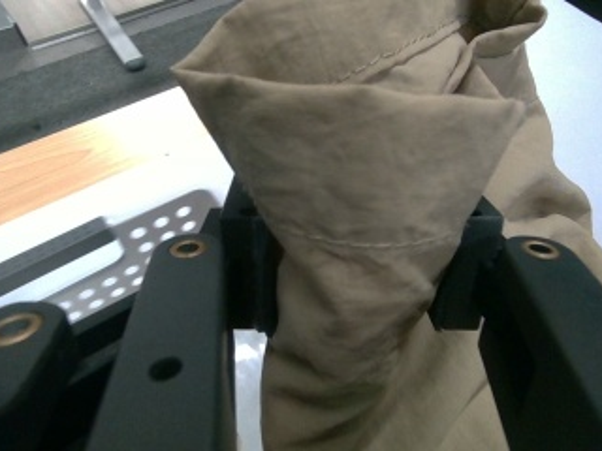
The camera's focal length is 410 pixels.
- the point at column 185, row 123 or the point at column 0, row 316 in front: the point at column 0, row 316
- depth at the point at column 475, row 190: 7.6cm
- the point at column 294, row 185 distance from lens: 7.3cm
- more distant: the point at column 89, row 241 or the point at column 93, row 329: the point at column 89, row 241
- the point at column 461, row 168 camera depth: 7.3cm
- est. distance the point at column 294, row 185 to the point at column 185, row 123: 36.7cm
